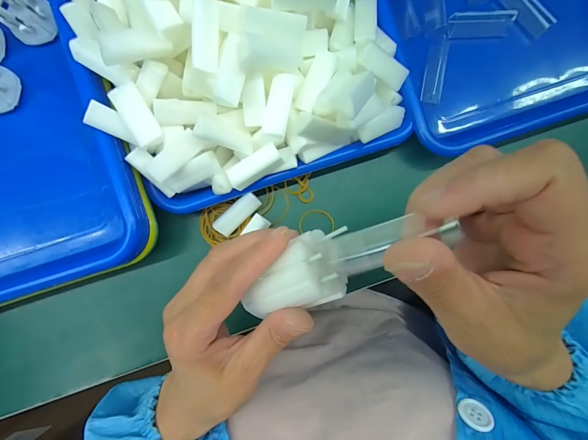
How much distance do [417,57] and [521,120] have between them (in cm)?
10.9

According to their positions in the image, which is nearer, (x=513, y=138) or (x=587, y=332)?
(x=587, y=332)

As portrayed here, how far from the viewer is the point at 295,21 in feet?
0.762

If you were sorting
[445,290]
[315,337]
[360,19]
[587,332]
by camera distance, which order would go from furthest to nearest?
[315,337]
[360,19]
[587,332]
[445,290]

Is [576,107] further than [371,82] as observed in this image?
Yes

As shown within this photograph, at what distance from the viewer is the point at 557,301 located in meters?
0.120

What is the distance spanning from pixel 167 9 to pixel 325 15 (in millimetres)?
124

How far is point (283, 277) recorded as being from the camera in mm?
168

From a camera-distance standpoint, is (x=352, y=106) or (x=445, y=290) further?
(x=352, y=106)

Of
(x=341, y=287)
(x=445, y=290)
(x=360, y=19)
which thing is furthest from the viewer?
(x=360, y=19)

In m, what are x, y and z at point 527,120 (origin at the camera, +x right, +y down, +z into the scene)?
(0.207, -0.088, 0.282)

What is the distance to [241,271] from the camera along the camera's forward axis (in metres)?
0.167

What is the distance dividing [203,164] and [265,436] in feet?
0.643

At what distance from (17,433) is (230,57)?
29.64 inches

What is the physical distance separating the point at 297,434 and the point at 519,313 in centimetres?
14.9

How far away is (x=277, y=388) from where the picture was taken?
234mm

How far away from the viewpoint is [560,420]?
0.612 ft

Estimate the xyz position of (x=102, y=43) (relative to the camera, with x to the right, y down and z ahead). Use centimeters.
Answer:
(-12.5, -11.5, 21.4)

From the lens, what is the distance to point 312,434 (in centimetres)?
19.7

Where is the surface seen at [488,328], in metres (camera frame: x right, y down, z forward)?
(0.078, 0.044, 0.127)

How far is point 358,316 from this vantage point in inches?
13.26

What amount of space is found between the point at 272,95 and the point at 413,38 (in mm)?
159

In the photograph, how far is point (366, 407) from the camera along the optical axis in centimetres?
20.7
